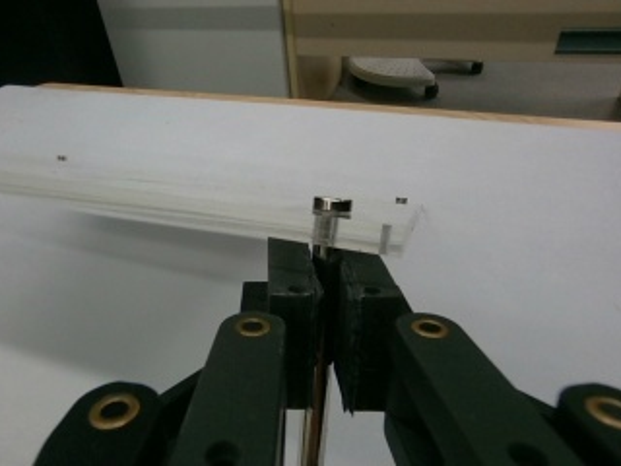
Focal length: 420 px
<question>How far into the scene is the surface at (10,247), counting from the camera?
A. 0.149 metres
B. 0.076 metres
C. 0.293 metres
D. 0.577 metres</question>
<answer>C</answer>
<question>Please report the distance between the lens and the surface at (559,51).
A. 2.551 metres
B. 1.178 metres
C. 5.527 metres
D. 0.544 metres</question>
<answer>B</answer>
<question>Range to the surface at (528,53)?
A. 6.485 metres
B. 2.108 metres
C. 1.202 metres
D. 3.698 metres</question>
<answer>C</answer>
